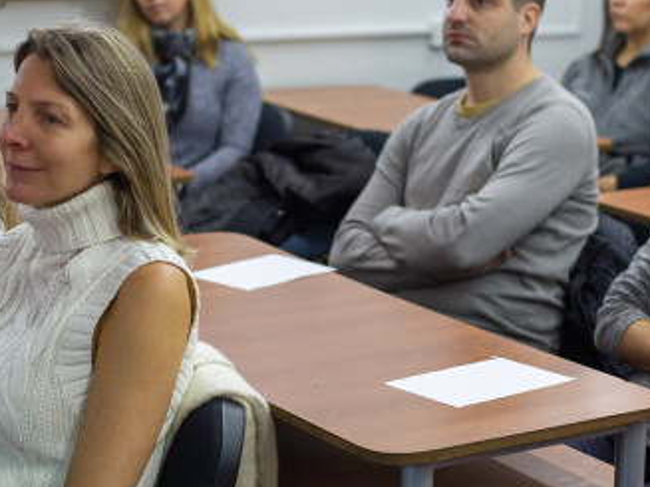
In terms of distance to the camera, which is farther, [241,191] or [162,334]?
[241,191]

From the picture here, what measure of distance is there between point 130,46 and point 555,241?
1.35 metres

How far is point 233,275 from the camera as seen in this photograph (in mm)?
2891

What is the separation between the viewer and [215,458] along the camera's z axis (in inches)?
71.3

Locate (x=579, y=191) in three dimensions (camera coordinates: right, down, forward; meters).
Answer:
(0.51, -0.10, 3.04)

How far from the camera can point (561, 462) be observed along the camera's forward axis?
228cm

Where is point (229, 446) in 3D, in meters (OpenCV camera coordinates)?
(-0.11, 0.24, 1.81)

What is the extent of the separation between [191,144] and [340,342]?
7.72 ft

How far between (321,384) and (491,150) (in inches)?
42.3

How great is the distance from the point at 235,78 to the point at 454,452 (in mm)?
2911

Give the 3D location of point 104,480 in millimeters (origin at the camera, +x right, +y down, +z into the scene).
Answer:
(-255, 273, 1749)

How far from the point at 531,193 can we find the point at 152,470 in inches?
51.3

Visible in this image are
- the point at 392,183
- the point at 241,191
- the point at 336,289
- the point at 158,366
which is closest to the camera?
the point at 158,366

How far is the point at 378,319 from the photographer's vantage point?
255 centimetres

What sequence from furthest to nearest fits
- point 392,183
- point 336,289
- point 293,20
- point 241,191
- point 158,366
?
point 293,20 → point 241,191 → point 392,183 → point 336,289 → point 158,366

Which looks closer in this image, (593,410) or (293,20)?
(593,410)

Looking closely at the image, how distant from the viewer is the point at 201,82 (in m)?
4.68

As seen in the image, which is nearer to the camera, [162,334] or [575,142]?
[162,334]

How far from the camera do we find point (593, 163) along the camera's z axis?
10.0ft

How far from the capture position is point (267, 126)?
4.63 m

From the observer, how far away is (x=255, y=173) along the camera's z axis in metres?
4.19

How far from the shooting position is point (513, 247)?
3.02 m

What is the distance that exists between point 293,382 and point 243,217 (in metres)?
1.94
